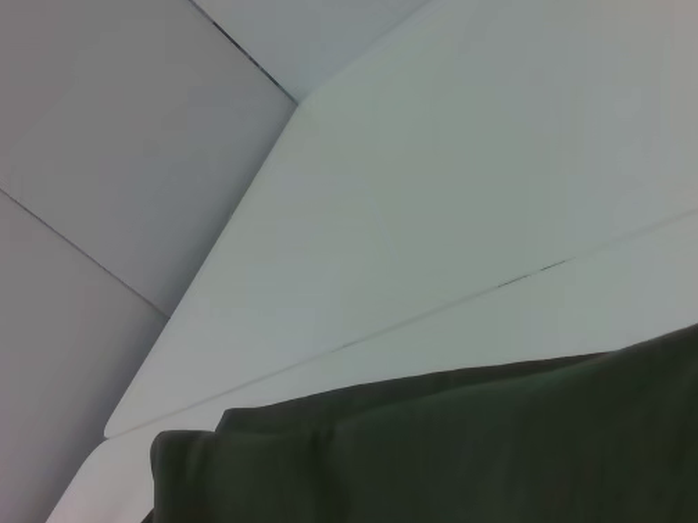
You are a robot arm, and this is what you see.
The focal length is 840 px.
- the surface at 389,49 / the surface at 246,273 distance: 36.6 centimeters
- the surface at 106,258 / the surface at 305,484 distance: 61.0 centimeters
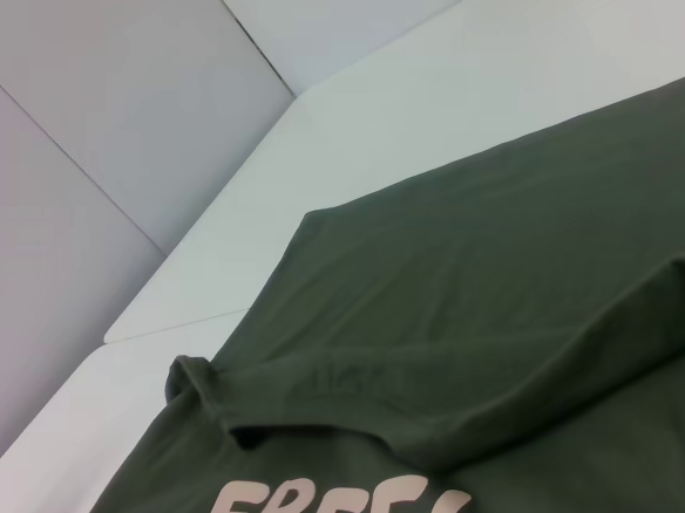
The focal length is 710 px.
- the surface at 110,466 / the surface at 21,395 distance: 35.7 centimeters
- the surface at 658,236 / the surface at 230,302 distance: 46.2 centimeters
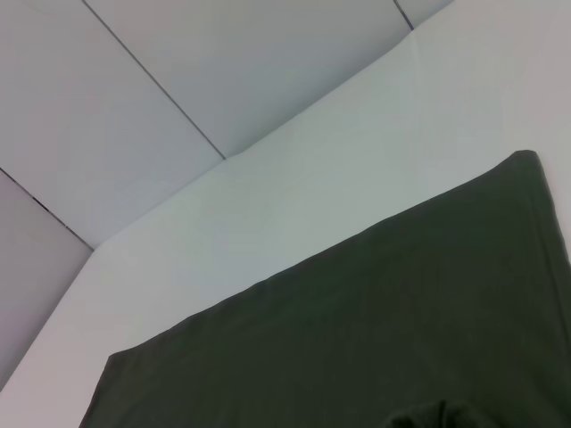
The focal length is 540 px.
- the surface at 311,406 / the surface at 412,299 distance: 10.4 centimeters
- the surface at 483,147 / the surface at 136,47 distance: 65.0 centimeters
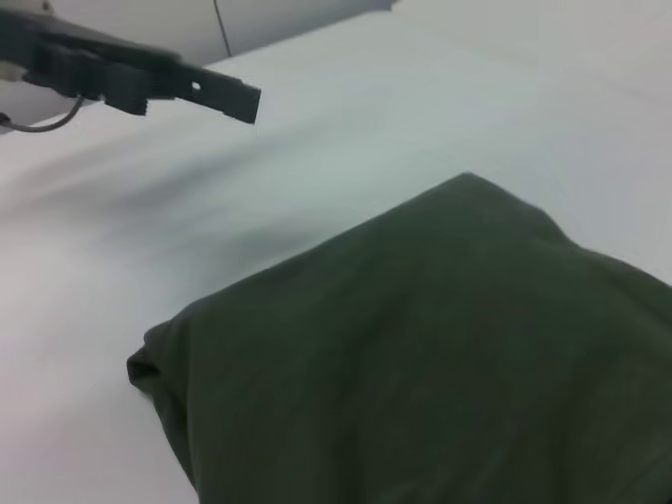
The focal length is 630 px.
- the surface at 98,459 / the surface at 64,455 distance: 2.0 centimeters
- the surface at 591,275 / the surface at 281,429 distance: 15.5 centimeters
